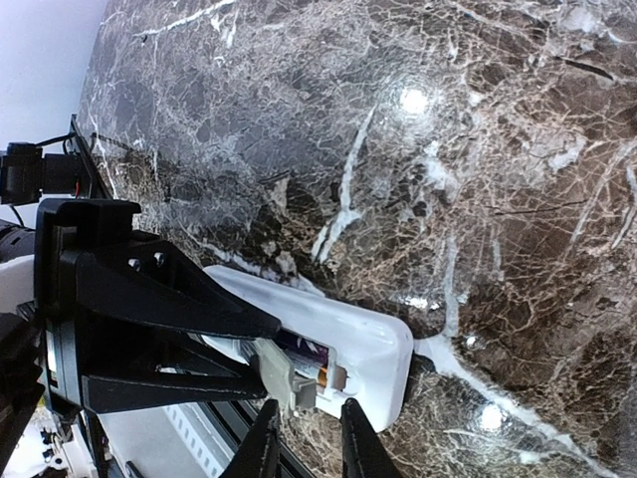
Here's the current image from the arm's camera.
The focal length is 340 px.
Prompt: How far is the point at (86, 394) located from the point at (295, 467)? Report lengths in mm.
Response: 128

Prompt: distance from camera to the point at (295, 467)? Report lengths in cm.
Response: 17.3

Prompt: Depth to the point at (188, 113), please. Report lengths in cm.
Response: 22.4

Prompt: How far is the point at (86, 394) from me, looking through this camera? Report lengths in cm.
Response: 10.9

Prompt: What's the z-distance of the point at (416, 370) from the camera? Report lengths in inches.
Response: 4.9

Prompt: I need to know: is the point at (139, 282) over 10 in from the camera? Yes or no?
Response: no

